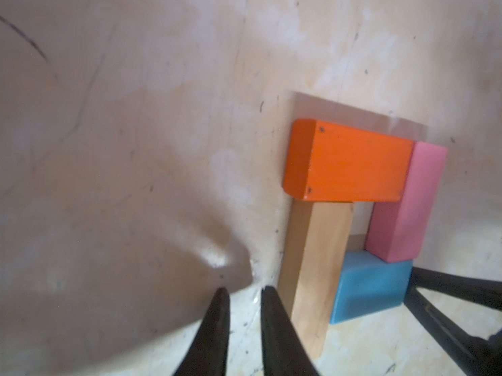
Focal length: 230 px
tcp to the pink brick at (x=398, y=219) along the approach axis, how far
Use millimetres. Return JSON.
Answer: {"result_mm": 31}
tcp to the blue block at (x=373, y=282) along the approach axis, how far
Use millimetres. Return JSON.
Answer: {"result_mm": 18}
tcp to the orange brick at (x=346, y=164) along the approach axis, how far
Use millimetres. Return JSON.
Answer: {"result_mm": 21}
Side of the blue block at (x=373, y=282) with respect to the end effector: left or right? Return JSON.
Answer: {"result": "right"}
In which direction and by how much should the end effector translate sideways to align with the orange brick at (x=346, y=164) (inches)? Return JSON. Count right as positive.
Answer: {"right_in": 1.6}
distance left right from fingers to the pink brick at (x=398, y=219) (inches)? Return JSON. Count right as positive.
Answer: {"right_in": 3.1}
